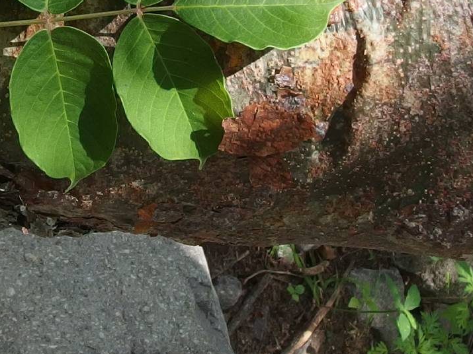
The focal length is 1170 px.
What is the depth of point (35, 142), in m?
0.445
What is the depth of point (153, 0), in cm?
44.6
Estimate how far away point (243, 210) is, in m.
0.476
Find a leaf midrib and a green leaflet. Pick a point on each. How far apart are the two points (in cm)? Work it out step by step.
Leaf midrib: at (62, 104), depth ≈ 44.7 cm
Green leaflet: at (259, 0), depth ≈ 43.5 cm
Difference across the image ≈ 8.4 cm
Depth difference = 44.7 − 43.5 = 1.2 cm
Distance = √(difference across the image² + depth difference²) = √(8.4² + 1.2²) = 8.5 cm
